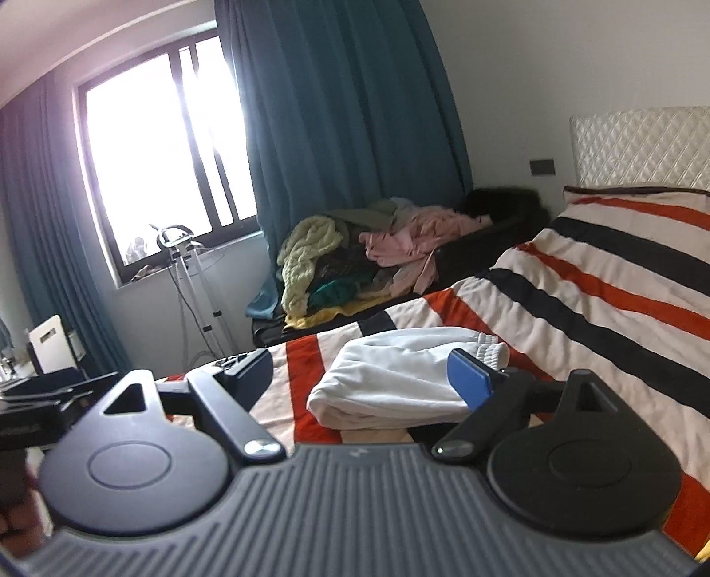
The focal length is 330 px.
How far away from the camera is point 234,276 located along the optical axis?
1.851 metres

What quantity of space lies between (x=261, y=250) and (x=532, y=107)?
5.592 feet

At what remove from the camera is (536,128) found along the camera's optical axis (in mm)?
1417

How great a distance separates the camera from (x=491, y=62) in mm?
1486

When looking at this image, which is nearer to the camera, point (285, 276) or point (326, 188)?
point (285, 276)

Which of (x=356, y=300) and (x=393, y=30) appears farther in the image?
(x=393, y=30)

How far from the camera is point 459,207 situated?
84.36 inches

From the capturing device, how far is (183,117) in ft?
5.588

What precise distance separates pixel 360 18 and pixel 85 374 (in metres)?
2.812

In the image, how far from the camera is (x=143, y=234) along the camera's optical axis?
5.892ft

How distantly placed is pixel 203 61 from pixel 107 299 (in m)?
1.645

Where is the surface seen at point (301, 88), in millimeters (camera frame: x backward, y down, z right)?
(-1694, -1089, -356)

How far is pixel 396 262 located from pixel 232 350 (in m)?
1.116

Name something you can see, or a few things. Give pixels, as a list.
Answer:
- headboard [643, 147]

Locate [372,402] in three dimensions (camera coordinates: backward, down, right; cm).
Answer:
(-53.8, 21.7, 1.7)

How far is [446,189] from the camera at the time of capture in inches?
83.24

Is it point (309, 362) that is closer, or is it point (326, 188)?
point (309, 362)

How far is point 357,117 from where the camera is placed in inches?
71.93
